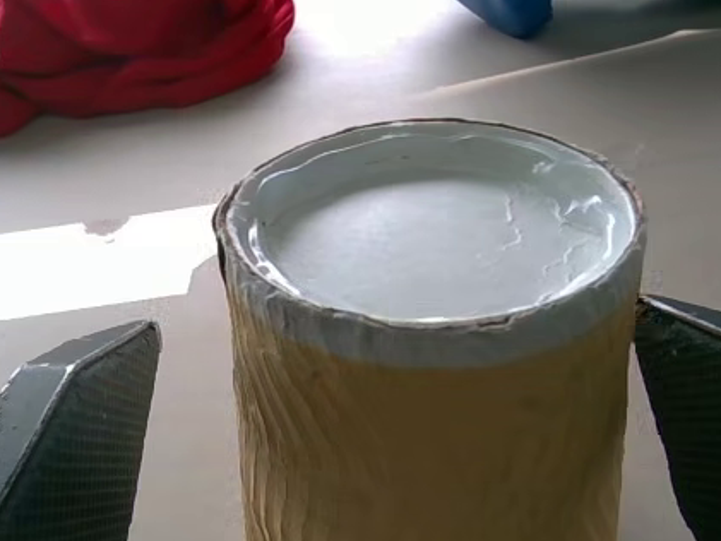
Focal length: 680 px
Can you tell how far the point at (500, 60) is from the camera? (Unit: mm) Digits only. 368
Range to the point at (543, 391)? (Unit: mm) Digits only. 75
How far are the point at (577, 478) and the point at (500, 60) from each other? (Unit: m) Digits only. 0.320
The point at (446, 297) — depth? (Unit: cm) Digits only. 7.3
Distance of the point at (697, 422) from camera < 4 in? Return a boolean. true
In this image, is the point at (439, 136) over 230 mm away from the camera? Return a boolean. false
